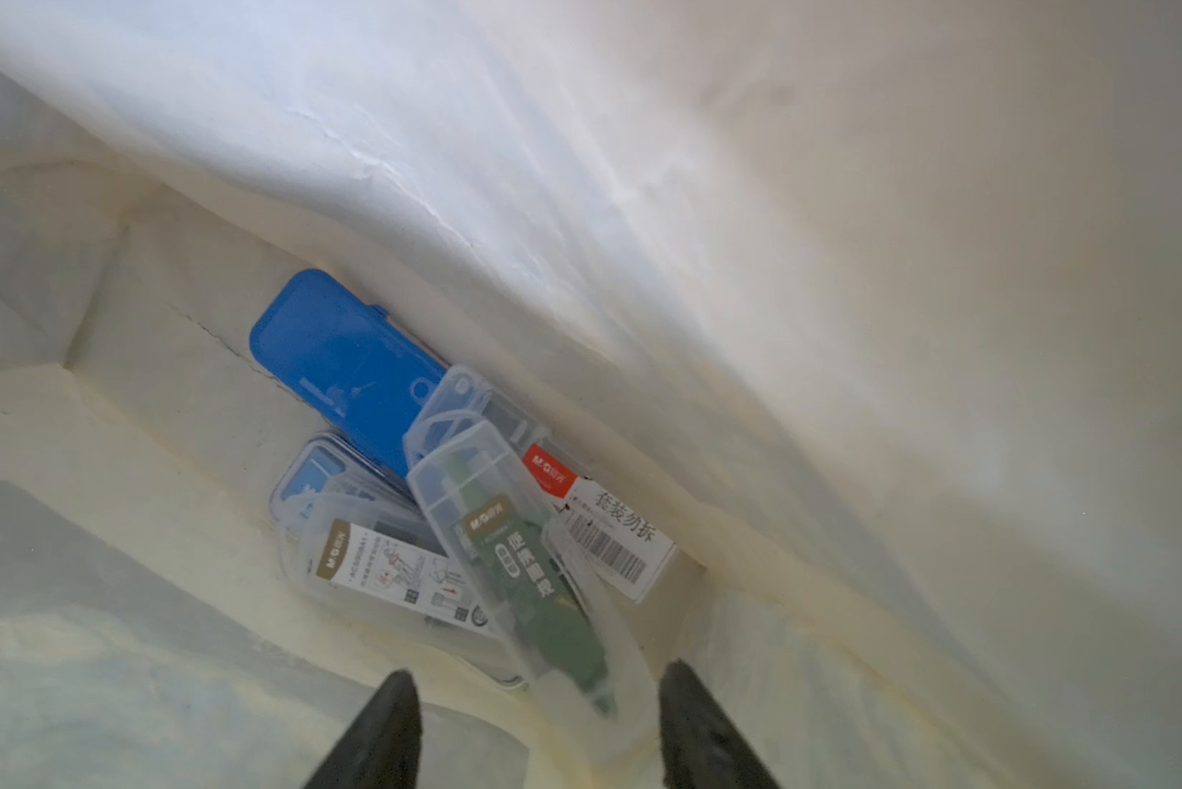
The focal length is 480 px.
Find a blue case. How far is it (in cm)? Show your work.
Position in the image: (326, 342)
Endpoints: (277, 297), (415, 417)
Apparent size = √((415 − 277)² + (417 − 297)²) = 183 px
Real size ≈ 8.0 cm
Distance from the camera = focal length × real size ÷ apparent size = 480 × 8.0 ÷ 183 = 21.0 cm
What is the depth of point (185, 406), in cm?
24.3
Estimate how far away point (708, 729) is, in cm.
7.4
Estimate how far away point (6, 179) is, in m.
0.188
